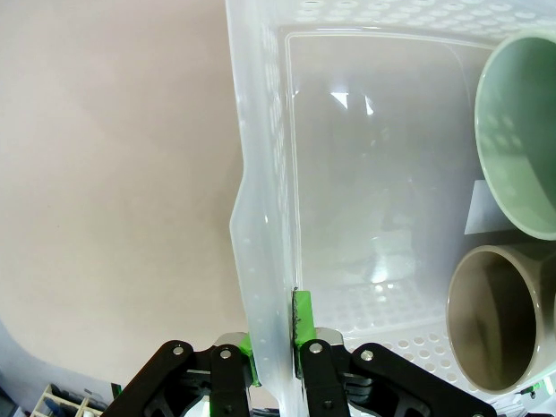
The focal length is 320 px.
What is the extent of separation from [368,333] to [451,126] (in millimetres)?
158

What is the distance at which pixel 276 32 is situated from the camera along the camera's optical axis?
147mm

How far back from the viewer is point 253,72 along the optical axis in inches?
3.32

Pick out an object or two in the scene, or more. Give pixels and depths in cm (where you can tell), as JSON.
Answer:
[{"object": "mint cup", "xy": [523, 130], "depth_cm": 14.6}, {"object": "tan cup", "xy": [496, 319]}]

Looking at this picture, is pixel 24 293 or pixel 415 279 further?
pixel 24 293

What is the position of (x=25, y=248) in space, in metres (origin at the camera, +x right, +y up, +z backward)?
(-0.232, -0.035, -0.233)

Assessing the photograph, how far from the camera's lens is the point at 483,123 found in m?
0.148

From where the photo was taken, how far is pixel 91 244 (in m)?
0.223

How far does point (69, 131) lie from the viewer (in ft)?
0.595

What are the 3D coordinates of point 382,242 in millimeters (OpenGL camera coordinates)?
(67, -21, -199)

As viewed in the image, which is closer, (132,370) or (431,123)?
(431,123)

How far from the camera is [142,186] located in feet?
0.646

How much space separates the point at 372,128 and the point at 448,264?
0.114 meters

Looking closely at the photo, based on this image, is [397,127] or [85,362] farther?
[85,362]

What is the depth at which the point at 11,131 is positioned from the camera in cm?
18.3

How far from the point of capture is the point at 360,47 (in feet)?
0.506

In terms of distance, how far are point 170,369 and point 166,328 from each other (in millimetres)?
187

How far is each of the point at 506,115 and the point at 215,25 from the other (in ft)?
0.545
